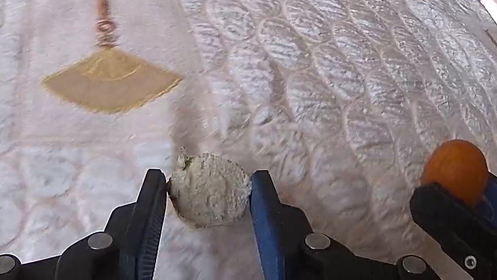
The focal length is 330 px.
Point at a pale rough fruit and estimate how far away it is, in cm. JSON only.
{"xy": [209, 197], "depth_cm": 11.4}
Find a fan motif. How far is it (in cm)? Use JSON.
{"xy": [111, 80], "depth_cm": 17.2}
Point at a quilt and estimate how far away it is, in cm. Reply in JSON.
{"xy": [317, 75], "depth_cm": 19.1}
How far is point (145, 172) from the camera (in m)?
0.147
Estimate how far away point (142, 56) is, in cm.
18.3
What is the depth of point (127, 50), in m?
0.185
